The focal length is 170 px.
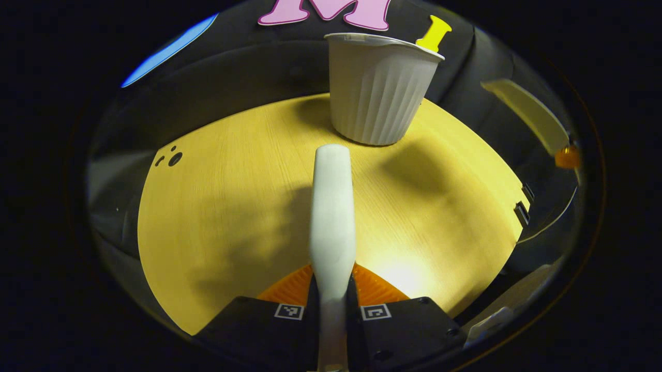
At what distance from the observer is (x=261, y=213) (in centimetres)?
22.8

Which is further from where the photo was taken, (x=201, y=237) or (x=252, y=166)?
(x=252, y=166)

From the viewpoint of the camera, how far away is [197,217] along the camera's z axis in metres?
0.21

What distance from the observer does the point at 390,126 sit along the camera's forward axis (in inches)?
10.75

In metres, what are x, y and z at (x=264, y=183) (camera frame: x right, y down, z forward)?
(-0.110, -0.012, 0.259)

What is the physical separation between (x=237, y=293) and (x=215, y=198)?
0.593 feet

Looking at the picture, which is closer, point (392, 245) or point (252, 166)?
point (392, 245)

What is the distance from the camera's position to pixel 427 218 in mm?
228

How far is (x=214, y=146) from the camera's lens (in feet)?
1.02

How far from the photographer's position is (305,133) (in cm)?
33.6

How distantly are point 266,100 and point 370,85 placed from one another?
316 mm

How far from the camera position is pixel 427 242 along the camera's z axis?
0.20 meters

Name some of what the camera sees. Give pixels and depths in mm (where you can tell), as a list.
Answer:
- broom [331,217]: 117 mm
- dustpan [527,117]

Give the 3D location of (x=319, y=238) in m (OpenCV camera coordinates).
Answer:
(-0.007, 0.039, 0.111)

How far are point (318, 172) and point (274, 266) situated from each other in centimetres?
15.1

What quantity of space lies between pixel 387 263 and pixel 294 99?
1.705 ft

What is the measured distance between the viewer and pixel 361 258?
19.6 cm

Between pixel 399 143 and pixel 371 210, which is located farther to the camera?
pixel 399 143
